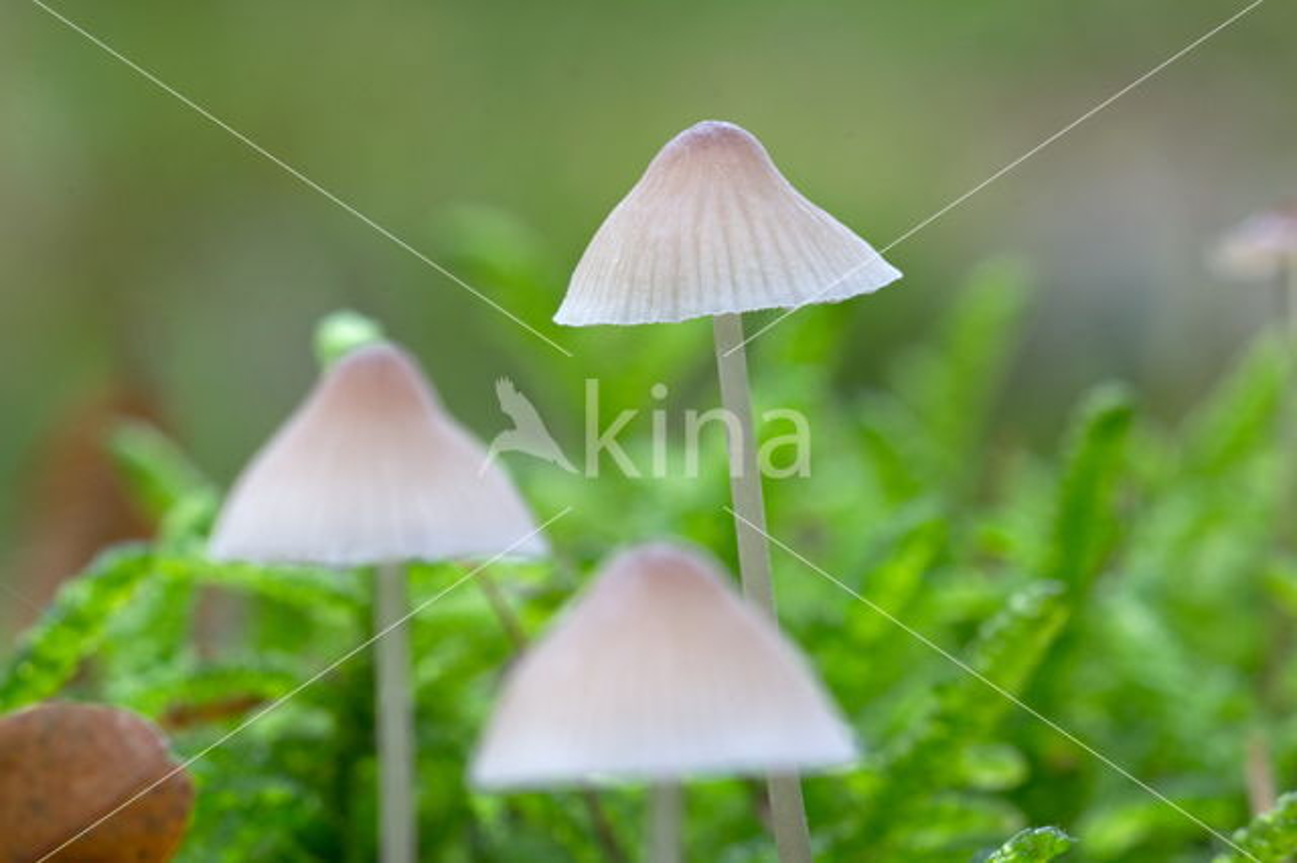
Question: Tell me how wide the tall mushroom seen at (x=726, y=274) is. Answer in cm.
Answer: 1.5 centimeters

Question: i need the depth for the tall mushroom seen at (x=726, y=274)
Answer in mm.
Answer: 96 millimeters

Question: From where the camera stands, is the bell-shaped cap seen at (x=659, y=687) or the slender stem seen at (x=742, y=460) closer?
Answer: the bell-shaped cap

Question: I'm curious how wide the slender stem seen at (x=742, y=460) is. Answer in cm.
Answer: 0.1 centimeters

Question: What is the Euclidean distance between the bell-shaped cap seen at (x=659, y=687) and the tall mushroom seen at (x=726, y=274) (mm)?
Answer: 22 millimeters

